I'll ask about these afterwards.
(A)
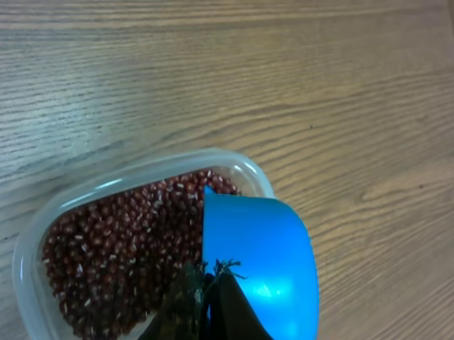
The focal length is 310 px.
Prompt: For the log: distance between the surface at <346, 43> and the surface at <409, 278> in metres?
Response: 0.298 m

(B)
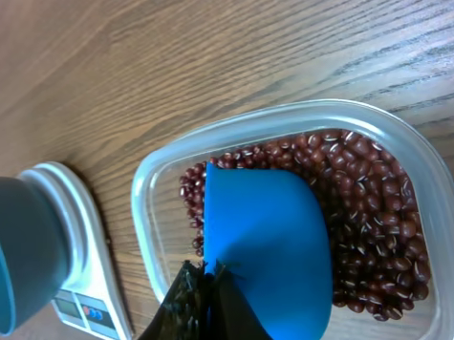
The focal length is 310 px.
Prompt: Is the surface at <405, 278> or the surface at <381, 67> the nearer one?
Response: The surface at <405, 278>

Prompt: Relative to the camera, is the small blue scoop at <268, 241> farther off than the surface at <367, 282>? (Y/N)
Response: N

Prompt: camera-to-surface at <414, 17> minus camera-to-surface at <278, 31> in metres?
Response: -0.038 m

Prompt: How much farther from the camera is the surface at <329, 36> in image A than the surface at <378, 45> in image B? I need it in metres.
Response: 0.184 m

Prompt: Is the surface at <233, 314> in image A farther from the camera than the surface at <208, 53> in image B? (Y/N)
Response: N

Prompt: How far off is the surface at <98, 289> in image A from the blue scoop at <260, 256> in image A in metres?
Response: 0.133 m

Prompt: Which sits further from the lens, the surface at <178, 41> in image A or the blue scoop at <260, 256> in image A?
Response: The surface at <178, 41> in image A

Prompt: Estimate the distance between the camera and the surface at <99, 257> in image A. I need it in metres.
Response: 0.195 m

